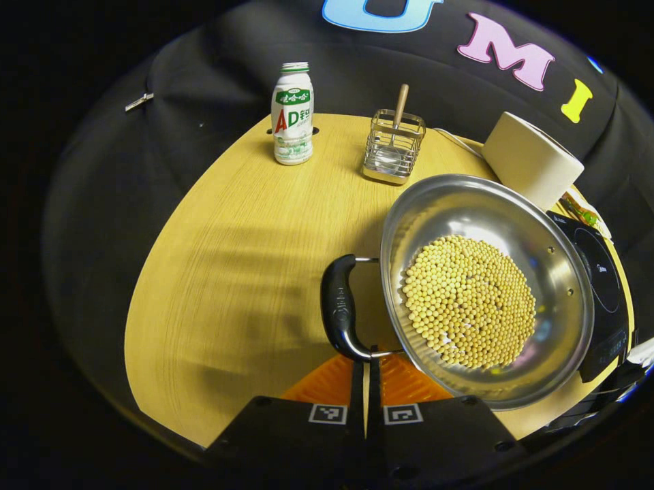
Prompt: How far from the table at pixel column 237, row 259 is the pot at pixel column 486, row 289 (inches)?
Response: ~11.3 in

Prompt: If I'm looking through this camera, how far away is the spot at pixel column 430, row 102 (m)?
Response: That's 0.474 m.

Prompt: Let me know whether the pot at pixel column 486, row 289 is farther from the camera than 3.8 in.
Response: Yes.

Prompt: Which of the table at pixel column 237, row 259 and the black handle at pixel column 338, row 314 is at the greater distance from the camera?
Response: Looks like the table.

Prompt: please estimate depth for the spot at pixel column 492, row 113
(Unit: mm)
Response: About 433 mm.

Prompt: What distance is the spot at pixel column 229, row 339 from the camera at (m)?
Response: About 0.178 m from the camera.

